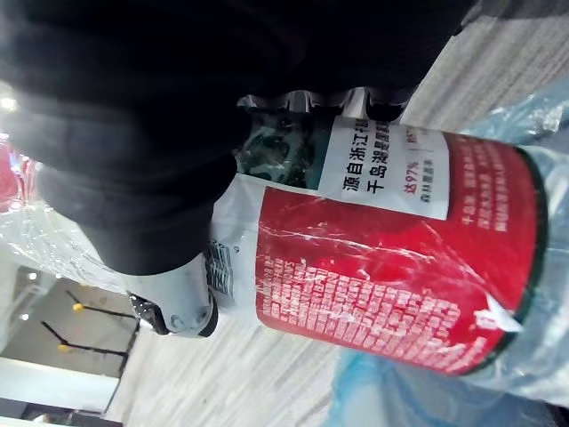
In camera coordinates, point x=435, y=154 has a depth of 0.078 m.
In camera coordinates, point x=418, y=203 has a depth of 0.075 m.
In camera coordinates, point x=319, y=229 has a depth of 0.078 m.
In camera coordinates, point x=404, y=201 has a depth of 0.076 m.
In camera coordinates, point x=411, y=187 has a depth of 0.076 m.
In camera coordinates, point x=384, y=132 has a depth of 0.080 m.
